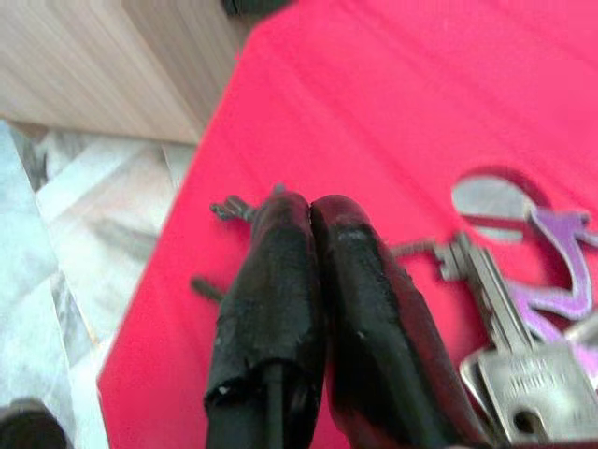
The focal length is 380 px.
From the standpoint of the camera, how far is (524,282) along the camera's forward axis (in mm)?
114

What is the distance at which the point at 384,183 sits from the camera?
0.466ft

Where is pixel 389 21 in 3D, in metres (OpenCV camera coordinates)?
(0.044, -0.095, 0.184)

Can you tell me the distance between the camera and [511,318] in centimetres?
10.0

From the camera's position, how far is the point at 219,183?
164 mm

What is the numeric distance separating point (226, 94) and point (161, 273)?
3.76 inches

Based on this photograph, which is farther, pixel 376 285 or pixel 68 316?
pixel 68 316

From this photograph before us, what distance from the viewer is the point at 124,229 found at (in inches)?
29.50

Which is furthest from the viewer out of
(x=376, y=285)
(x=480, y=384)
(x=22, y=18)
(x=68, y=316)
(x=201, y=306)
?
(x=68, y=316)

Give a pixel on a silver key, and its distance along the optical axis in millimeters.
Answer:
(509, 323), 99 millimeters

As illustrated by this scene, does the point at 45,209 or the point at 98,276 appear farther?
the point at 45,209

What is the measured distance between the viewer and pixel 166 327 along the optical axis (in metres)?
0.141

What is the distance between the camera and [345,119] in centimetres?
16.2

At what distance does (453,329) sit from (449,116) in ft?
0.273

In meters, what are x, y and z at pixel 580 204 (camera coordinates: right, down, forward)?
(0.090, -0.004, 0.120)

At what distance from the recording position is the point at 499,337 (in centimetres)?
9.9
